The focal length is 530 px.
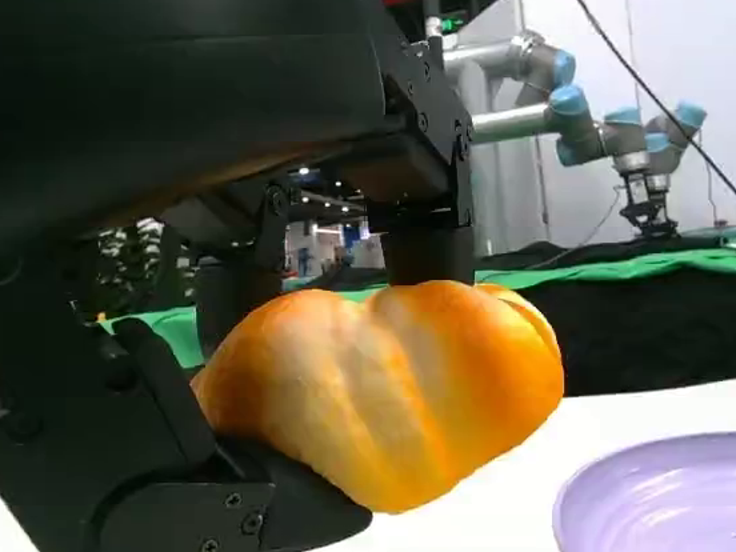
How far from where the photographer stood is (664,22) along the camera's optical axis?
68.09 inches

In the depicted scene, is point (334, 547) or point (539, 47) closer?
point (334, 547)

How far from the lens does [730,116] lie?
66.89 inches

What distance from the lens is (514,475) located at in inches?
12.53

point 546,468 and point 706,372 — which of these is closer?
point 546,468

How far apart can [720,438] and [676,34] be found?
1.938 m

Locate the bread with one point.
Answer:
(384, 382)

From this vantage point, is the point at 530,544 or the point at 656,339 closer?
the point at 530,544

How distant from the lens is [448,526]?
268mm

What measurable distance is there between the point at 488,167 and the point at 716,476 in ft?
5.087

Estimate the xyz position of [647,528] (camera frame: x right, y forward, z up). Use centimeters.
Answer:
(12.2, 22.2, -11.1)

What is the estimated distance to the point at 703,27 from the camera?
169.5cm

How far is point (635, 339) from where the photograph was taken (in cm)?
72.7

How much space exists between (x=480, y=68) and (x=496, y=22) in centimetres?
40.8

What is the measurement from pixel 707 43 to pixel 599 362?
5.081ft

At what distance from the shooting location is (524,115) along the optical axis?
1.182 meters

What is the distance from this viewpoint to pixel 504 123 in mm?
1215

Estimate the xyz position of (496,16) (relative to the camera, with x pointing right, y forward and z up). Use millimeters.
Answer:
(441, 1763, 893)
